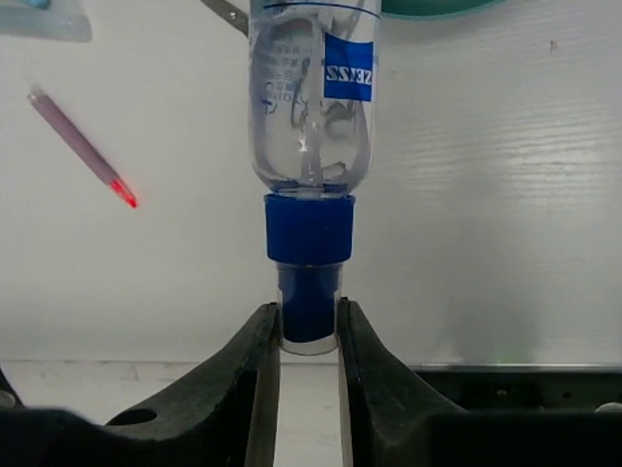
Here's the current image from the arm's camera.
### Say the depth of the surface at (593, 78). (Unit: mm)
298 millimeters

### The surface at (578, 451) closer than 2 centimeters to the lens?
no

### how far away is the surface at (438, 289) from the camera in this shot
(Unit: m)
0.397 meters

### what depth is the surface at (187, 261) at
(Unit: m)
0.437 meters

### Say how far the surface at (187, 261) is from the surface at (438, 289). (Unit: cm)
20.2 centimeters

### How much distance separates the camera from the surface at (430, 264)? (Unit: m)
0.387 meters

